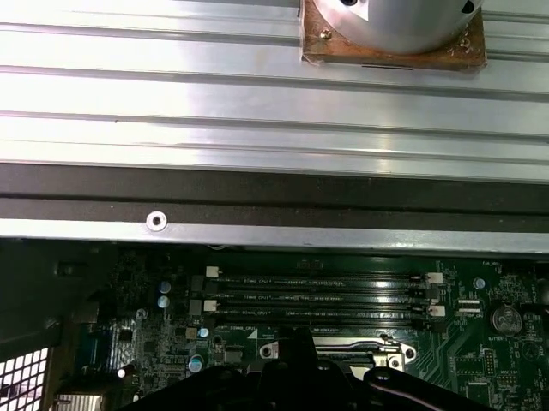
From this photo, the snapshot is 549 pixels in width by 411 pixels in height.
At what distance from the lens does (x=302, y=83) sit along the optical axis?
0.925ft

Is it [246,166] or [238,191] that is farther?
[246,166]

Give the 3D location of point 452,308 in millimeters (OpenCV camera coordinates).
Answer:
(122, 68, 231)

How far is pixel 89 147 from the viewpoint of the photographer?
0.27 metres

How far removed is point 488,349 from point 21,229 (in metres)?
0.27

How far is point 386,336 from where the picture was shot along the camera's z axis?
0.22 metres

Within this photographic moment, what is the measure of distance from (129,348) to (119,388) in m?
0.02

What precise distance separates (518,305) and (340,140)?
0.17 metres

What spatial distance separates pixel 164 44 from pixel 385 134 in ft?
0.66

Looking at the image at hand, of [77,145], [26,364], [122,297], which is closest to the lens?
[26,364]

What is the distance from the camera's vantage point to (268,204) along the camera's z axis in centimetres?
8.5

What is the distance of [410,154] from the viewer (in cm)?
27.5

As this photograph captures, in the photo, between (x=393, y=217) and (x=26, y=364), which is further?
(x=26, y=364)

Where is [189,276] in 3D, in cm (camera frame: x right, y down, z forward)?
(-5.7, 4.5, 22.5)

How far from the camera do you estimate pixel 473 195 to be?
3.45 inches

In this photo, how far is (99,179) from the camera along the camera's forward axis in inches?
3.30

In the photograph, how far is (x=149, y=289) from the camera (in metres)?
0.22

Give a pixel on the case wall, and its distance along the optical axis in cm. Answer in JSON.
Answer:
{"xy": [258, 197], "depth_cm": 8.5}
